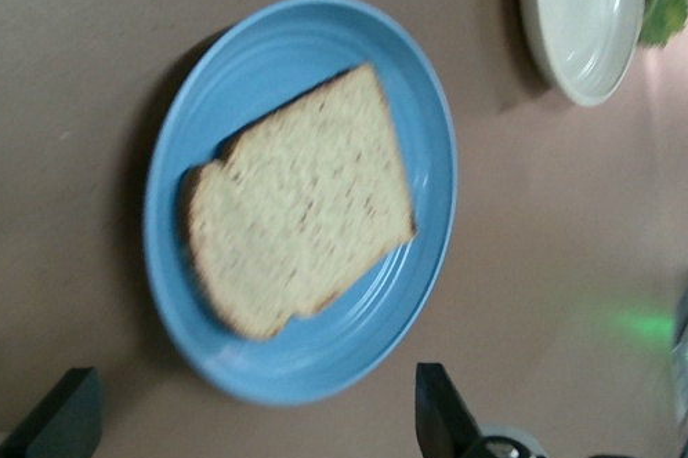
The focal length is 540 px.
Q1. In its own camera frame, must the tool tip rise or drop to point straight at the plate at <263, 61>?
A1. Up

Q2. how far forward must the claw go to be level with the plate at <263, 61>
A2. About 10.4 cm

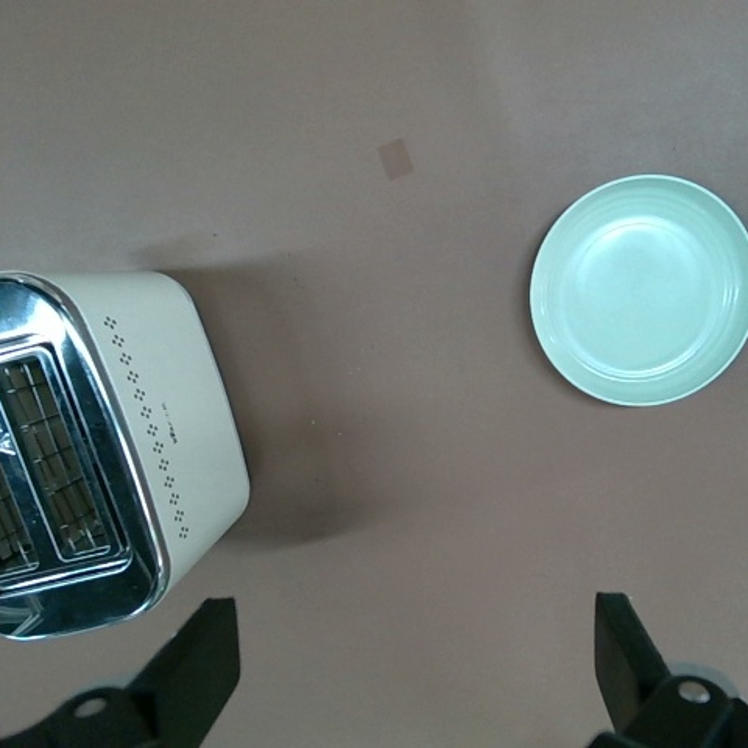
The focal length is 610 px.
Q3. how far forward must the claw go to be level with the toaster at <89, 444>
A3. About 23.1 cm

